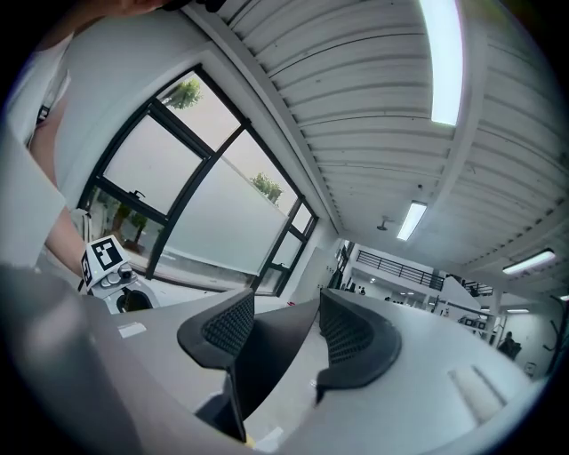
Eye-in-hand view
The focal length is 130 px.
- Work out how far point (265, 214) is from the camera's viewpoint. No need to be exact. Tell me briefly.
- Around 2.2 metres.
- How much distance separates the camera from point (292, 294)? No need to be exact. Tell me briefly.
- Depth: 2.7 metres.
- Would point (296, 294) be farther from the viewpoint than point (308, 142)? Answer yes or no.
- yes
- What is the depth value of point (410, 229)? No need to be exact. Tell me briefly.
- Around 1.6 metres.
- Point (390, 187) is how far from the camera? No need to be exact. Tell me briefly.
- Roughly 1.7 metres.
